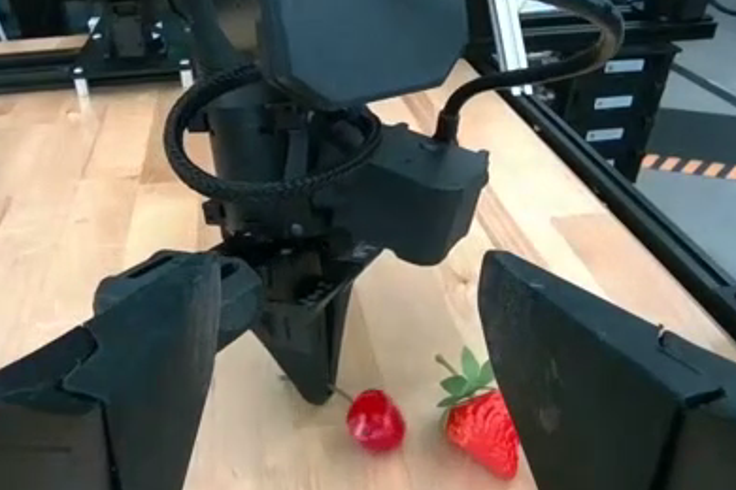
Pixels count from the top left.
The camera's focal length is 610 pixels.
**Question:** Do you know how wide the small red cherry near (374, 415) is?
**Answer:** Approx. 2.7 centimeters.

**Question:** Distance of the small red cherry near (374, 415) from the lens?
**Answer:** Approx. 26.7 centimeters.

